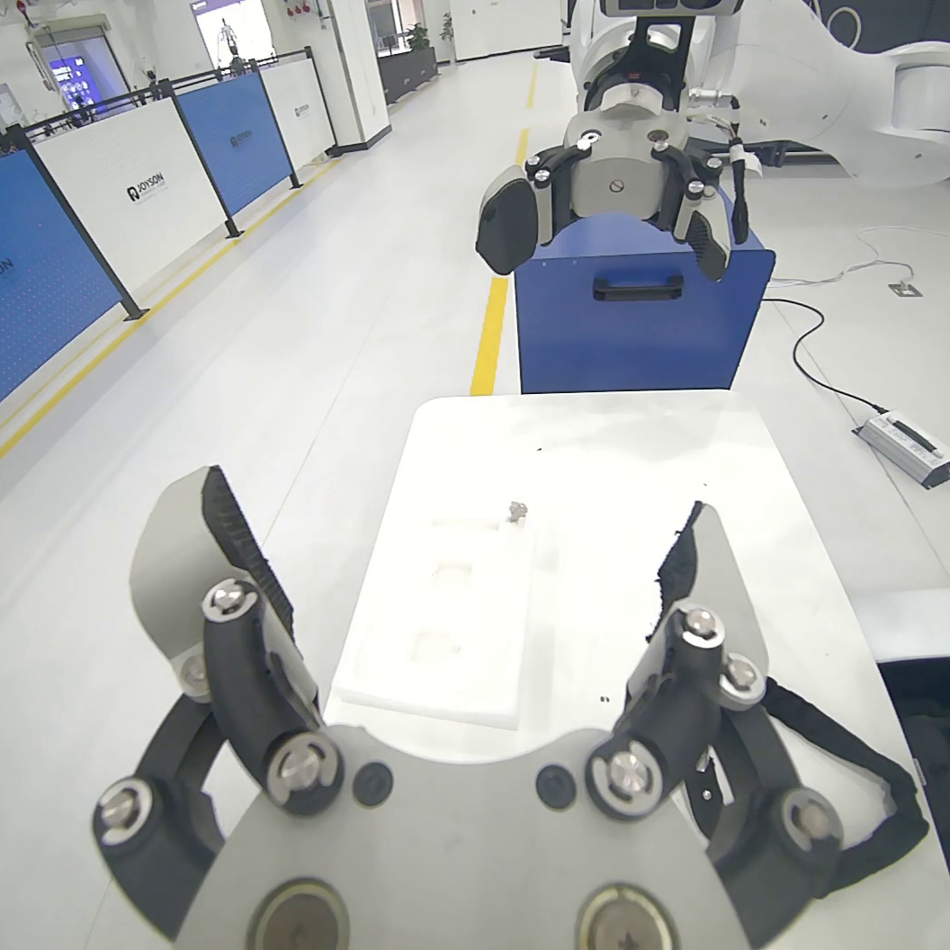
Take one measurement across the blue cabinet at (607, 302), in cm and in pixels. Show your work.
Actual size ≈ 40.4 cm
Edges: (516, 305), (761, 299)
Apparent size = √((761 − 516)² + (305 − 299)²) = 245 px
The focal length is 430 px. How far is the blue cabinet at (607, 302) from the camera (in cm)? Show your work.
Distance = focal length × actual size ÷ apparent size = 430 × 40.4 ÷ 245 = 70.9 cm
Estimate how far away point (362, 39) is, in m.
4.79
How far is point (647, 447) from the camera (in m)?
0.69
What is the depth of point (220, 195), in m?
3.65
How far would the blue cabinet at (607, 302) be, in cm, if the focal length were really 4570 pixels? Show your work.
Distance = focal length × actual size ÷ apparent size = 4570 × 40.4 ÷ 245 = 753.6 cm
